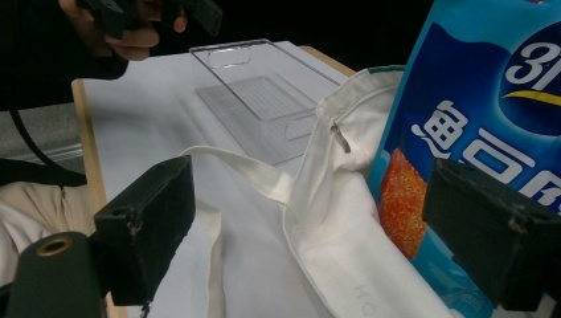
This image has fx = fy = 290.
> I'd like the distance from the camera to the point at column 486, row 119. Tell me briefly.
Depth: 18.8 centimetres.
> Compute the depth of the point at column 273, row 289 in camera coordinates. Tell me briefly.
Somewhere near 25.8 centimetres.
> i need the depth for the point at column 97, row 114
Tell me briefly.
About 45.6 centimetres from the camera.
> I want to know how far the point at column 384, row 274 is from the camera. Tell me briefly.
I'd estimate 20.9 centimetres.
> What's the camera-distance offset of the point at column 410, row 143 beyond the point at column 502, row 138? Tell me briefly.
6.1 centimetres more distance.
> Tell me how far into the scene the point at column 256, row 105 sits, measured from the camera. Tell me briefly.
Somewhere near 51.1 centimetres.
